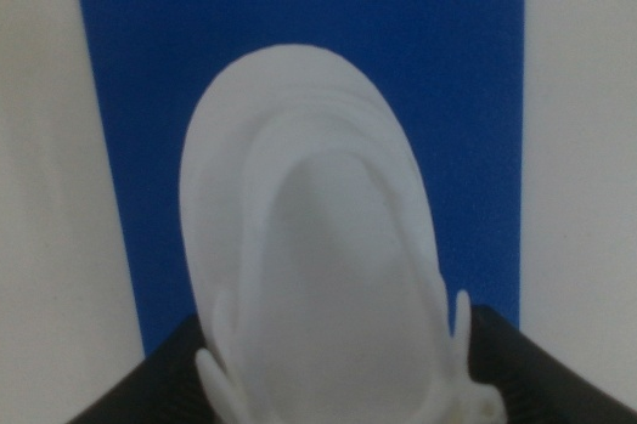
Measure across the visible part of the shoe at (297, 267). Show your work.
Actual size ~ 6.2 cm
Edge pixels: (196, 299), (432, 226)
Apparent size = sqrt((432 - 196)**2 + (299 - 226)**2) = 247 px
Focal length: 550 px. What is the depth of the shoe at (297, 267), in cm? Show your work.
Depth = focal length * actual size / apparent size = 550 * 6.2 / 247 = 13.8 cm
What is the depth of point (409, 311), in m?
0.135
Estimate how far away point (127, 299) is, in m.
0.155
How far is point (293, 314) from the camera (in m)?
0.132
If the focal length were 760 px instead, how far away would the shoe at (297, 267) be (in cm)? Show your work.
Depth = focal length * actual size / apparent size = 760 * 6.2 / 247 = 19.1 cm
